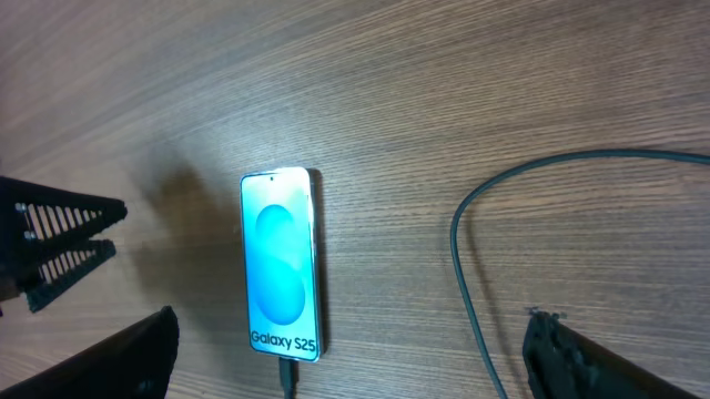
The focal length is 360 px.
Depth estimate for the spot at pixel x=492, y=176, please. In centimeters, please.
21.9cm

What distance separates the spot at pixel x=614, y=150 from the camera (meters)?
0.189m

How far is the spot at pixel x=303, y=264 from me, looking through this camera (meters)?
0.268m

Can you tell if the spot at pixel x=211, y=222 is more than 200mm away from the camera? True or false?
true

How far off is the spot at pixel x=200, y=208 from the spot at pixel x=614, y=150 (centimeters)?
31.2cm

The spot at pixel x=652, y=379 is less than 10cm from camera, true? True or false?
true

